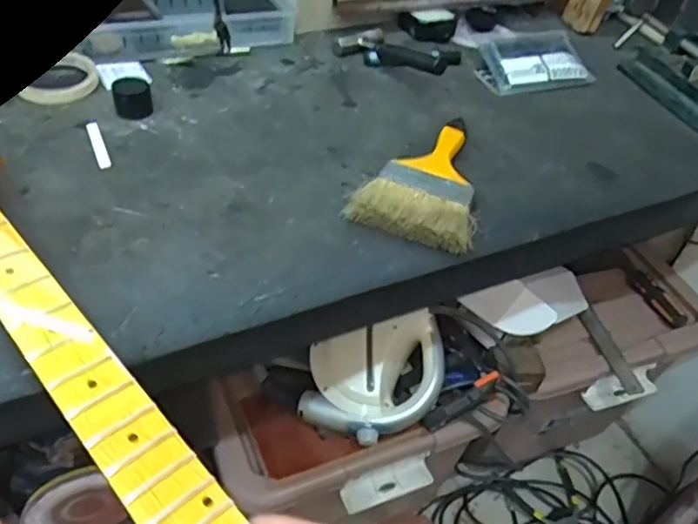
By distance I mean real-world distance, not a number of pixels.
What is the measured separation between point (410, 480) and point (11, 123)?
0.69 m

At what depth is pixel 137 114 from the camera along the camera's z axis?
26.08 inches

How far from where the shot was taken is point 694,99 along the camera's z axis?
792 mm

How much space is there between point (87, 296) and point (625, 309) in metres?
0.88

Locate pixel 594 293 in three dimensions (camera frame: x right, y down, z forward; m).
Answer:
(0.430, 0.056, 1.018)

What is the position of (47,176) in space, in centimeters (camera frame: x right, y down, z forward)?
(-29.7, -8.4, 57.3)

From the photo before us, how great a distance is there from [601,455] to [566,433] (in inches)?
3.34

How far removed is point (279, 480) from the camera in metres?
0.75

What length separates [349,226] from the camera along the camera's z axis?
56.1 centimetres

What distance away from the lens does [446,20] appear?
0.90 m

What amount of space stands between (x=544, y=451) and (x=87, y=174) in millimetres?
1062

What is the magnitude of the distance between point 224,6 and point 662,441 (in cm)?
118.3

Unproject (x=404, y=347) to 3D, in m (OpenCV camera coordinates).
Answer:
(0.079, 0.123, 0.836)

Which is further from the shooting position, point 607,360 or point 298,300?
point 607,360

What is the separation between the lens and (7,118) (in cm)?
63.8

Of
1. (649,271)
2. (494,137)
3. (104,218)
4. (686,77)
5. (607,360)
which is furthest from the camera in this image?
(649,271)

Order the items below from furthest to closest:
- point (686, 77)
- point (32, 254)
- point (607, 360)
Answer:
point (607, 360)
point (686, 77)
point (32, 254)

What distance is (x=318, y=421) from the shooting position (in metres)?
0.77

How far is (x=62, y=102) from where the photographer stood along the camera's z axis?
2.206 ft

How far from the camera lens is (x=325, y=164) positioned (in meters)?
0.64

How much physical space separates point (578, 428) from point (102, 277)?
112.7cm

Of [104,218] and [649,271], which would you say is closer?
[104,218]

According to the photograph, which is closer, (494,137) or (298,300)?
(298,300)
